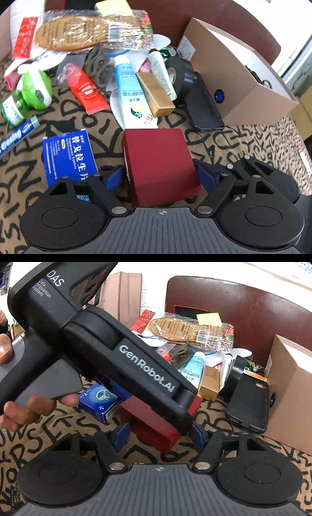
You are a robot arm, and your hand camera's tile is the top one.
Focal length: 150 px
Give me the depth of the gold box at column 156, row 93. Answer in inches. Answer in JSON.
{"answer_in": 8.3}
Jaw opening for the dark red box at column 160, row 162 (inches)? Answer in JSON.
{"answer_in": 2.4}
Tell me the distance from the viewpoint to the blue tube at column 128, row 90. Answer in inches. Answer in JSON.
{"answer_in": 7.9}
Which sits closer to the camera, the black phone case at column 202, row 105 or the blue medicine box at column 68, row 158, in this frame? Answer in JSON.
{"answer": "blue medicine box"}
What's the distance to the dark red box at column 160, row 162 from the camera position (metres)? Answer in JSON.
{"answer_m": 0.126}
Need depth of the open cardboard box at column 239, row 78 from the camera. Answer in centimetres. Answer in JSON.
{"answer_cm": 19.8}
